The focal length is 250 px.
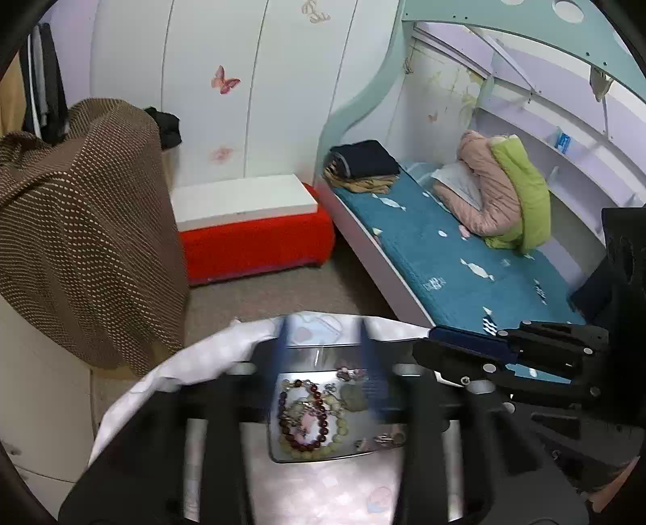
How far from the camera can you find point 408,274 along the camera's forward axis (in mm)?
796

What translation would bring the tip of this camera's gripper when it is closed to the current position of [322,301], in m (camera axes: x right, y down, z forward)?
(-0.006, 0.162, 1.040)

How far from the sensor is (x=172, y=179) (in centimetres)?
97.1

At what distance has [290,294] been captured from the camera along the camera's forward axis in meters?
1.165

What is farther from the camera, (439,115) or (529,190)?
(439,115)

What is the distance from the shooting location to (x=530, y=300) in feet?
2.627

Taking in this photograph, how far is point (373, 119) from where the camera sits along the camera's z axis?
45.71 inches

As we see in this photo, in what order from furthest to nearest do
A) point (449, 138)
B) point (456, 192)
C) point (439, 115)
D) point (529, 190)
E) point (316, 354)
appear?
point (449, 138)
point (439, 115)
point (456, 192)
point (529, 190)
point (316, 354)

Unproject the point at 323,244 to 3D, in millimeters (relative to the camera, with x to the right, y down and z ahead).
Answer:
(-2, -71, 1195)

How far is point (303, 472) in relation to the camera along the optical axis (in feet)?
0.530

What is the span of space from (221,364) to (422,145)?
1.640 m

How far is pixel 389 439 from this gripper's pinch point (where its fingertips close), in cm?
16.7

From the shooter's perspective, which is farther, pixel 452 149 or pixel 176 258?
pixel 452 149

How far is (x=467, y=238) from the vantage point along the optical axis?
40.68 inches

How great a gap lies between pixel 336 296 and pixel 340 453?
1029 mm

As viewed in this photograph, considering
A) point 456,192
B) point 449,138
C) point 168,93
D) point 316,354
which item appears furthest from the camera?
point 449,138

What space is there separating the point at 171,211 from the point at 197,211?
6.55 inches

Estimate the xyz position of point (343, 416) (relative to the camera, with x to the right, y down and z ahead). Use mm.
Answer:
(19, 152, 205)

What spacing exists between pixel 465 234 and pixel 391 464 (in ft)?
3.706

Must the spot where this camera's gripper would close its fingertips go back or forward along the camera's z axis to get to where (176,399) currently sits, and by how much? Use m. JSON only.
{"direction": "back", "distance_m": 0.072}

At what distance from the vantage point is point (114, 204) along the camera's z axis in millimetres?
364

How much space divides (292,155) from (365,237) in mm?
577

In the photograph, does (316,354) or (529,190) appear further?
(529,190)

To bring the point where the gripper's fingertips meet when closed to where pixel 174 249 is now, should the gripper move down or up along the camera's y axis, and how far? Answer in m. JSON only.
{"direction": "up", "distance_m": 0.070}

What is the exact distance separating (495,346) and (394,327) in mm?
188

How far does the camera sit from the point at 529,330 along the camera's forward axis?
4.48 inches

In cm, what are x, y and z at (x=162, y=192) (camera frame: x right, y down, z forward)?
(-50.5, -21.2, 63.7)
